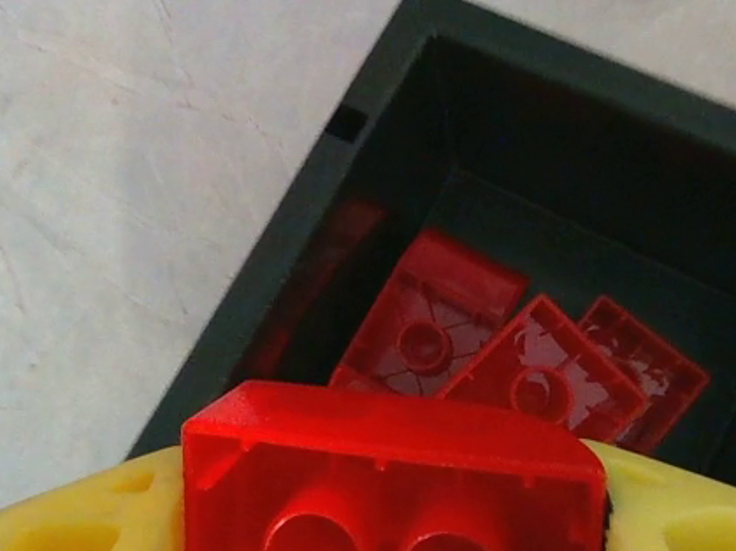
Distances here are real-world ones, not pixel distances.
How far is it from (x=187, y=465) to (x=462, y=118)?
11.6cm

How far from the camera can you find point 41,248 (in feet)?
0.76

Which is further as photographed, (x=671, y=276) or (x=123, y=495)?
(x=671, y=276)

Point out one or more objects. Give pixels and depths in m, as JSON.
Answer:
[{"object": "black container", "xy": [276, 276], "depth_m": 0.133}, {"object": "red lego", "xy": [394, 511], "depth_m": 0.078}]

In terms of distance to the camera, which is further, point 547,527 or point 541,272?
point 541,272

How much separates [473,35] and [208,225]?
4.67 inches

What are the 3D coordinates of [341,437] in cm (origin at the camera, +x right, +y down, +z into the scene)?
(-0.3, 1.8, 7.7)

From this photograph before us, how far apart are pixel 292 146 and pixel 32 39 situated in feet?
0.37

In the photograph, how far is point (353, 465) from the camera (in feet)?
0.26

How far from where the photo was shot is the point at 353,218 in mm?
149

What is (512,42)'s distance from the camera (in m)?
0.13

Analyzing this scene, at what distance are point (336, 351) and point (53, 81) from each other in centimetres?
15.1

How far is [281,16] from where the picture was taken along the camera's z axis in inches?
9.18

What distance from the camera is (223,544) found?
80mm

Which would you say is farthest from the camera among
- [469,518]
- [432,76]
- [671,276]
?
[671,276]

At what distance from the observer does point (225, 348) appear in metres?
0.13

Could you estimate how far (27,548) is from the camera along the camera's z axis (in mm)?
73

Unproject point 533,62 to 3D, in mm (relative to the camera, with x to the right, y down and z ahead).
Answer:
(32, -42, 132)
